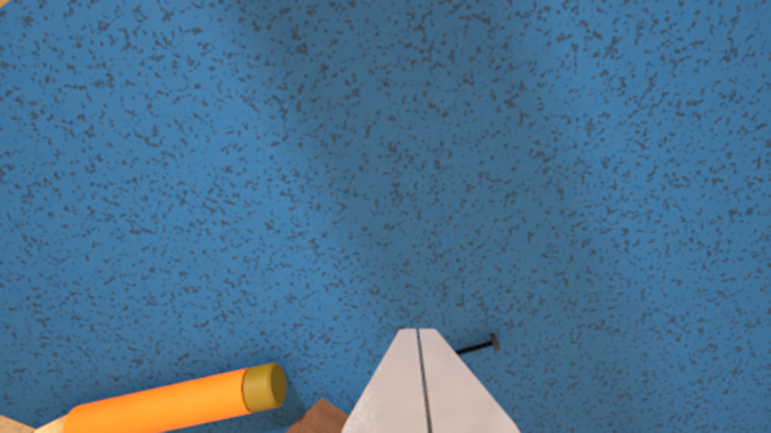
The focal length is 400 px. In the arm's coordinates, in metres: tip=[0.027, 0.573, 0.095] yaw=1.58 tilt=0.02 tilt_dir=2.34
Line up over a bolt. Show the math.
Bolt: at (481, 345)
Spot straight below the gripper: (409, 269)
Gap right in the image ≈ 0.030 m
Gap up in the image ≈ -0.033 m
Image right, in the arm's axes = (cos(yaw), sin(yaw)) = (cos(1.58), sin(1.58)) = (-0.009, 1.000)
Image up, in the arm's axes = (-sin(yaw), cos(yaw)) = (-1.000, -0.009)
Move = gap right · image right + gap up · image up = 0.030 · (-0.009, 1.000) + (-0.033) · (-1.000, -0.009) = (0.033, 0.030) m
Goal = tip + move = (0.027, 0.573) + (0.033, 0.030) = (0.060, 0.603) m
Length of the move = √(0.033² + 0.030²) = 0.045 m
Lined up before moving (within 0.02 m)? 0.045 ≥ 0.02, so no
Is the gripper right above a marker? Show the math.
Marker: at (178, 403)
Spot straight below the gripper: (409, 269)
Gap right in the image ≈ -0.093 m
Gap up in the image ≈ -0.050 m
Image right, in the arm's axes = (cos(yaw), sin(yaw)) = (cos(1.58), sin(1.58)) = (-0.009, 1.000)
Image up, in the arm's axes = (-sin(yaw), cos(yaw)) = (-1.000, -0.009)
Move = gap right · image right + gap up · image up = -0.093 · (-0.009, 1.000) + (-0.050) · (-1.000, -0.009) = (0.051, -0.093) m
Goal = tip + move = (0.027, 0.573) + (0.051, -0.093) = (0.078, 0.480) m
Length of the move = √(0.051² + (-0.093)²) = 0.106 m
Lined up (within 0.02 m)? 0.106 ≥ 0.02, so no
